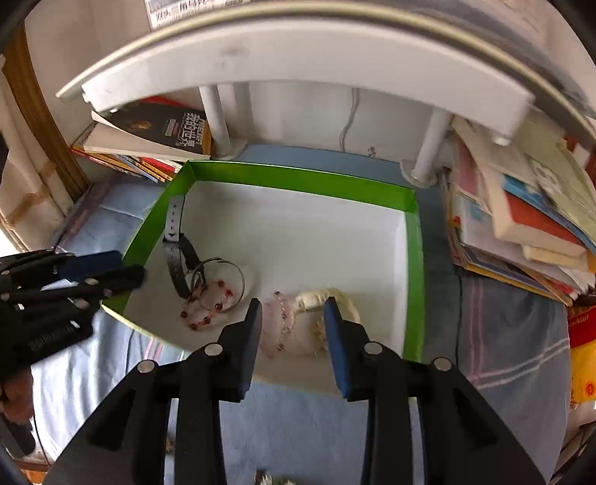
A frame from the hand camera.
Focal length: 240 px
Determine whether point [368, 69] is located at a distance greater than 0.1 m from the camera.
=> No
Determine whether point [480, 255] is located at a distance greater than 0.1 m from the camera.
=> Yes
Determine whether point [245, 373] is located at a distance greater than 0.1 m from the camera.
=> No
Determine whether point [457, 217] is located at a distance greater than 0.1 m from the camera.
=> Yes
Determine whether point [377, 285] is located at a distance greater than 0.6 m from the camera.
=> No
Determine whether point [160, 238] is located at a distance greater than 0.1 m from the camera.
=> Yes
